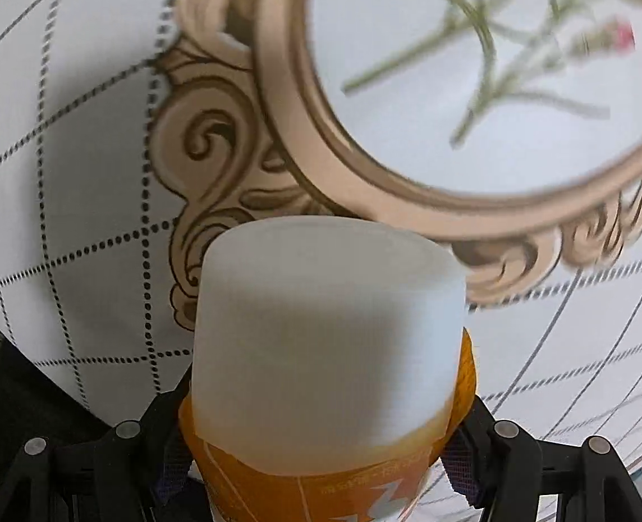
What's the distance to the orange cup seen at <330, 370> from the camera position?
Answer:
6.5 cm.
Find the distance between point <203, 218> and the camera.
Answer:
11.0 cm.
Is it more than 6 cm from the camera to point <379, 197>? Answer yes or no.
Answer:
Yes.
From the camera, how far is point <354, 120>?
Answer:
9.5 cm.
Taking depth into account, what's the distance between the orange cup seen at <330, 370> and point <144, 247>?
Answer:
8.9 cm.
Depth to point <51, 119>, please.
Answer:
9.5 cm.
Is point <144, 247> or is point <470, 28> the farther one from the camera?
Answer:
Point <144, 247>.
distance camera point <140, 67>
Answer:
8.9 cm.
